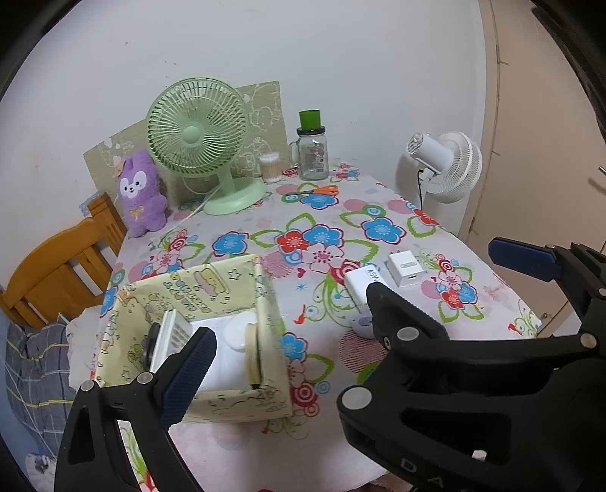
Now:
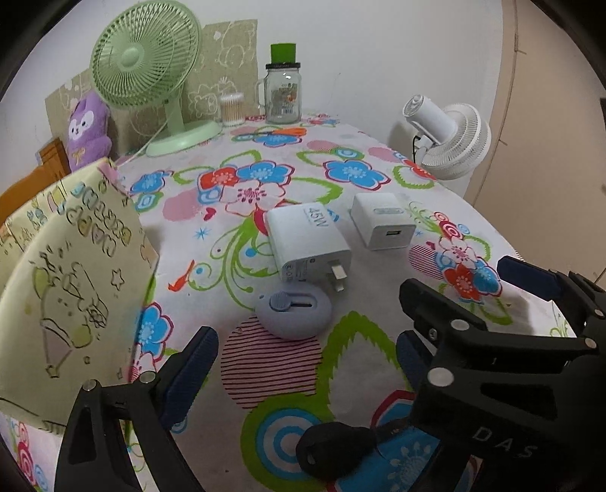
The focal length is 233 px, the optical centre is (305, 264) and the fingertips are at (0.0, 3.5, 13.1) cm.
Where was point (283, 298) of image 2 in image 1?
[365, 319]
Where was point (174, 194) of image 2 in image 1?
[262, 256]
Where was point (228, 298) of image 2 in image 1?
[333, 323]
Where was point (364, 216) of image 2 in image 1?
[396, 269]
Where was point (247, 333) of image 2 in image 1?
[349, 339]
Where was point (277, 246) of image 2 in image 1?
[356, 293]
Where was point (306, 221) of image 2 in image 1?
[368, 278]
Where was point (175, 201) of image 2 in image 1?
[267, 262]
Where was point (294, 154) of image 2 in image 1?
[338, 216]
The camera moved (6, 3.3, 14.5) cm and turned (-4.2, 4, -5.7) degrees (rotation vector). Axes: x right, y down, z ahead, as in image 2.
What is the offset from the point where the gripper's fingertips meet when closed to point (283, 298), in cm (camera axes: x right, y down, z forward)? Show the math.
Same point in image 1: (365, 319)
Lens distortion: too large to triangulate
Depth by eye ≈ 13.3 cm
Right of the camera = (x − centre x) × depth ÷ focal length = (283 − 305) × 13.3 ÷ 233 = -1.3 cm
Down from the camera = (y − centre y) × depth ÷ focal length = (298 − 264) × 13.3 ÷ 233 = 1.9 cm
From the fingertips = (right, down, depth) − fingertips = (-1.3, 1.9, 13.3) − (0.0, 3.5, 13.1) = (-1.3, -1.6, 0.2) cm
Between the fingers? maybe
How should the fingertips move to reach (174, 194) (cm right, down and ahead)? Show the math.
Same point in image 1: (262, 256)
Lens distortion: too large to triangulate
Depth by eye ≈ 23.6 cm
Right of the camera ≈ -15.6 cm
Down from the camera ≈ -8.3 cm
From the fingertips = (right, down, depth) − fingertips = (-15.6, -8.3, 23.6) − (0.0, 3.5, 13.1) = (-15.6, -11.8, 10.5) cm
Between the fingers? no
